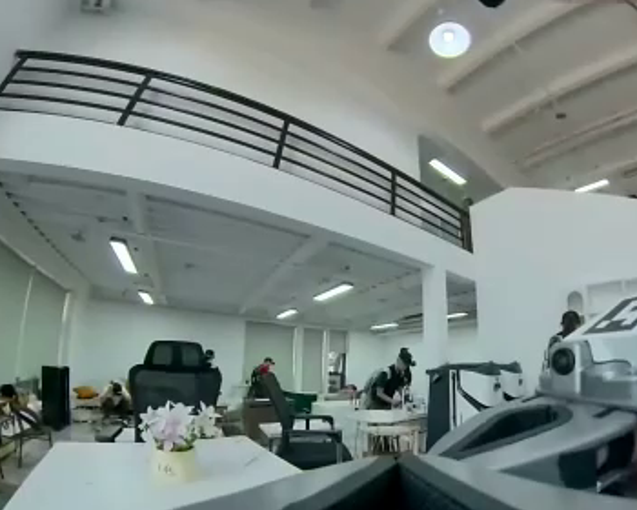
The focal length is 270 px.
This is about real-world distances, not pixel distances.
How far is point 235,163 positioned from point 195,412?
2.207m

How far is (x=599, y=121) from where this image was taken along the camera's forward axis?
133.49 inches

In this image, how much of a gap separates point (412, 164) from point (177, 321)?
210.95 inches

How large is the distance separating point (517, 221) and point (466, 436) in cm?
404.8

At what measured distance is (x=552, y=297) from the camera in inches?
93.51

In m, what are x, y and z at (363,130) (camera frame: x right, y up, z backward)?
(0.531, 1.693, -3.684)

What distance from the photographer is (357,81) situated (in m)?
3.891

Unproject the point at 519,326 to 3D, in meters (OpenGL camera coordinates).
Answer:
(2.421, -0.785, -2.653)

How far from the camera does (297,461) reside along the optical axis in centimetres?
144.4

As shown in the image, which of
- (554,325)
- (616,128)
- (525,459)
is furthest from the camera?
(616,128)

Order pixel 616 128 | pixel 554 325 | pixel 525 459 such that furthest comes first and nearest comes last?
pixel 616 128 > pixel 554 325 > pixel 525 459

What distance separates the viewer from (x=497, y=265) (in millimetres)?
3268

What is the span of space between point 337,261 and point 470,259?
1.972 meters

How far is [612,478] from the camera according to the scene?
1.83 inches

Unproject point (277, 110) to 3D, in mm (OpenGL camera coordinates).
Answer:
(-488, 1578, -3053)

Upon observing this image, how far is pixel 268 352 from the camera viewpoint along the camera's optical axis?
5856 millimetres

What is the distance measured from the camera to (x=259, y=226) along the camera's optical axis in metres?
3.139

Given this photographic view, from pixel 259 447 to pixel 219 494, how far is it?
14.96 inches

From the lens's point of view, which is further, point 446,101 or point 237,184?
point 446,101

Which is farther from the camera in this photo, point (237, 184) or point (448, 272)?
point (448, 272)

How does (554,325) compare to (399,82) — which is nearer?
(554,325)

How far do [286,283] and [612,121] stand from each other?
6.584 m

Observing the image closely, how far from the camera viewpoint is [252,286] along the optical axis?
16.057 ft
